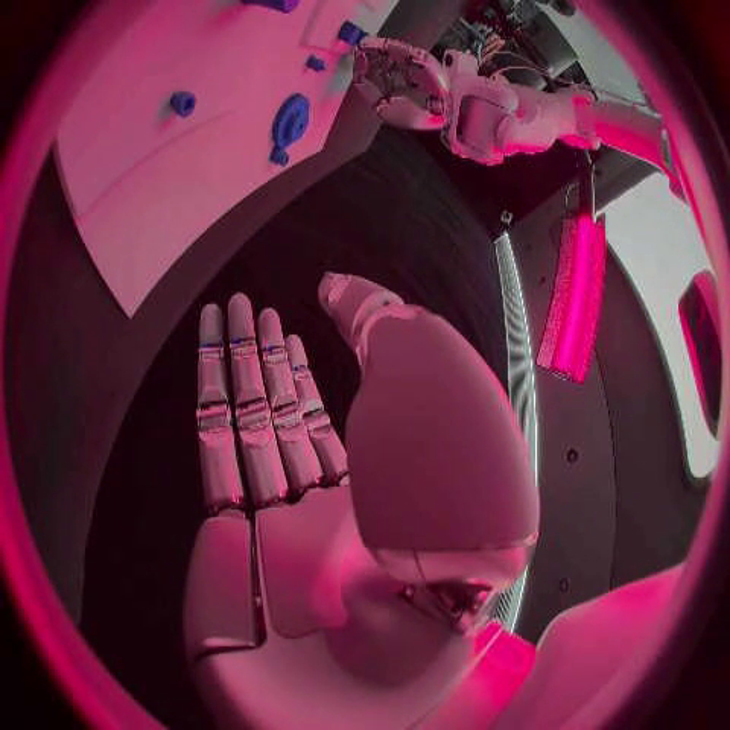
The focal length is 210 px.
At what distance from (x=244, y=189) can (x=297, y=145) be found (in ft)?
0.380

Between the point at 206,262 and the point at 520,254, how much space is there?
3.190m

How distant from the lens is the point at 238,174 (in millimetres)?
167

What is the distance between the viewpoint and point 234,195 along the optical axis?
188mm

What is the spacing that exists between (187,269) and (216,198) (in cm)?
8.3

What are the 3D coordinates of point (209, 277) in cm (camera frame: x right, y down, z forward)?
(-22.0, -10.2, 24.2)

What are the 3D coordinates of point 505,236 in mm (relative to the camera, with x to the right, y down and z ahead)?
(2225, -1563, 2413)

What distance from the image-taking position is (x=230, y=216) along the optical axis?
221 millimetres

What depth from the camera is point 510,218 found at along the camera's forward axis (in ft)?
7.311

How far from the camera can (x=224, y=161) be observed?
137mm

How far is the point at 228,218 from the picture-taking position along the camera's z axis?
217 mm

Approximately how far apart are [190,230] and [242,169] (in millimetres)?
81

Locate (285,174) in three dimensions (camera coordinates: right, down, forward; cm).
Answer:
(-12.4, -25.6, 27.3)

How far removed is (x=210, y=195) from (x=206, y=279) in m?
0.121

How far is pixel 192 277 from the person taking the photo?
0.207 metres

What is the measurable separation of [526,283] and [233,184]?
113.53 inches

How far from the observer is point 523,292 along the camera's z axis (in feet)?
6.457

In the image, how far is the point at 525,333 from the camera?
186.9 cm
